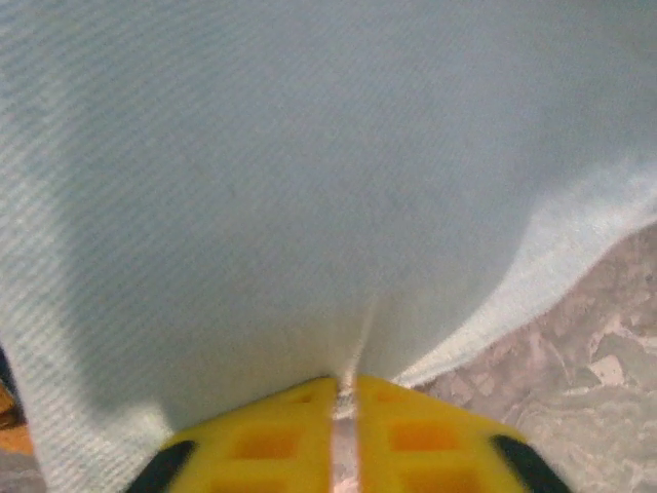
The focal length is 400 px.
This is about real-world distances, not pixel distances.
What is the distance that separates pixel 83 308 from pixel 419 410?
60 mm

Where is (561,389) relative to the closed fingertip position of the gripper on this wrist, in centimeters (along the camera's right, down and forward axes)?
(13.5, 5.1, 14.7)

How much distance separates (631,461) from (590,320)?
0.304 ft

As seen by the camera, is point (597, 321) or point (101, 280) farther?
point (597, 321)

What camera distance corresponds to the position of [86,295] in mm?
65

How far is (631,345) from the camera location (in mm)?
276

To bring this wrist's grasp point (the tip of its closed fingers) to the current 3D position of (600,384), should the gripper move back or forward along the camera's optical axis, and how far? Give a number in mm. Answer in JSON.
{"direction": "forward", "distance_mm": 163}

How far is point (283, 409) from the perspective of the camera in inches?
2.91

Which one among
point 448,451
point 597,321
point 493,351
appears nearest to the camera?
point 448,451

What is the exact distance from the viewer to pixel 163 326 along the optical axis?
0.235 feet

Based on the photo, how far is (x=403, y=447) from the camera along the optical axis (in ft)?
0.230

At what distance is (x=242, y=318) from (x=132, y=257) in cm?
2.4

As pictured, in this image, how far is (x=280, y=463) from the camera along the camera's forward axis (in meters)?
0.058

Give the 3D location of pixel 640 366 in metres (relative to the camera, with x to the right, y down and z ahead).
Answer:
(0.212, 0.082, 0.276)

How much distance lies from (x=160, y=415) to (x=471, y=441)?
0.055 m

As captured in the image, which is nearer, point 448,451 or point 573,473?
point 448,451

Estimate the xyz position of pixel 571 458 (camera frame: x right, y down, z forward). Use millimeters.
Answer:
(140, 124, 234)

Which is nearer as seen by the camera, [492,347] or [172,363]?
[172,363]

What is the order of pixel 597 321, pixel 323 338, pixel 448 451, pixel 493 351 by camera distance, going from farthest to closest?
pixel 597 321 → pixel 493 351 → pixel 323 338 → pixel 448 451

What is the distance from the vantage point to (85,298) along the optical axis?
0.065 m

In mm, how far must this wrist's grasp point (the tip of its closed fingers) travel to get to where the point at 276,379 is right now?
16

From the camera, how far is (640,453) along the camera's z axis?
261 millimetres

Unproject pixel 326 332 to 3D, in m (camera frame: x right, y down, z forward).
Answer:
(-0.001, 0.019, 0.090)

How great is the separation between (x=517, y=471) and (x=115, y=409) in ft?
0.217

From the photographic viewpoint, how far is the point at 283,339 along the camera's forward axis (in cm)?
8.5

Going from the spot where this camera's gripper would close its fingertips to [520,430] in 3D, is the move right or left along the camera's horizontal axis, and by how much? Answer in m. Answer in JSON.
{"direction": "right", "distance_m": 0.102}

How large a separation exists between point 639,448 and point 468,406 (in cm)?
14.8
